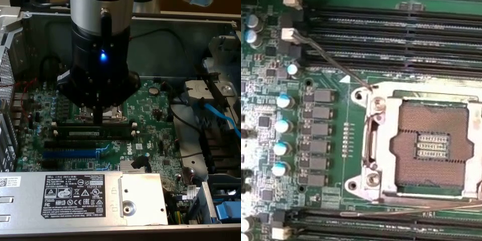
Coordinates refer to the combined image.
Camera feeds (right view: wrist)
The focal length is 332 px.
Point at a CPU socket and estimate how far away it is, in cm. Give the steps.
Position in the image: (430, 149)
Endpoints: (427, 206), (436, 84)
Size in the image = √((436 - 427)² + (206 - 84)²) = 122 px
True size ≈ 7.6 cm
Distance from the camera = focal length × true size / size in the image = 332 × 7.6 / 122 = 20.7 cm
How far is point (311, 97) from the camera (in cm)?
20.7
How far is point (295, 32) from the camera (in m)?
0.188
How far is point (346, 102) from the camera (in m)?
0.207
